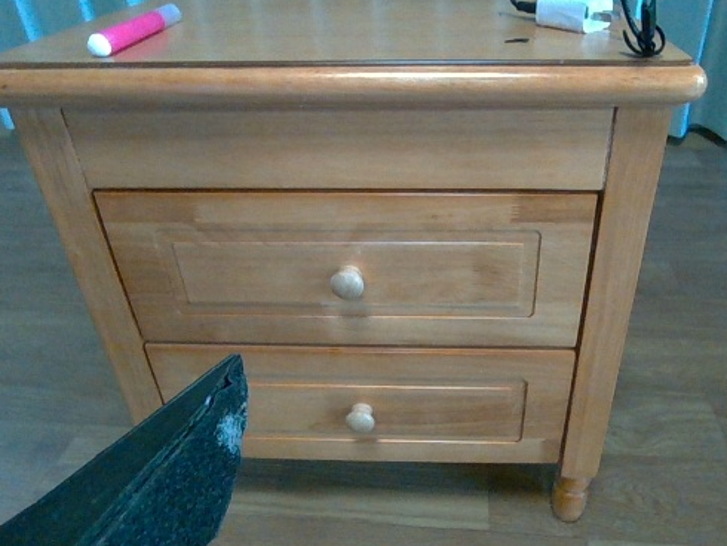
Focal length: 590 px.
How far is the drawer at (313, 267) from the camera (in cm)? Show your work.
True span ≈ 37.1 cm
Endpoints: (117, 266), (586, 270)
Apparent span = sqrt((586 - 117)^2 + (270 - 266)^2) = 469 px
Distance from the camera = focal length * true span / apparent span = 590 * 37.1 / 469 = 46.7 cm
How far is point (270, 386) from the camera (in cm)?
53.3
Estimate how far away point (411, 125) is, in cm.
39.7
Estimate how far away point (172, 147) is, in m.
0.413
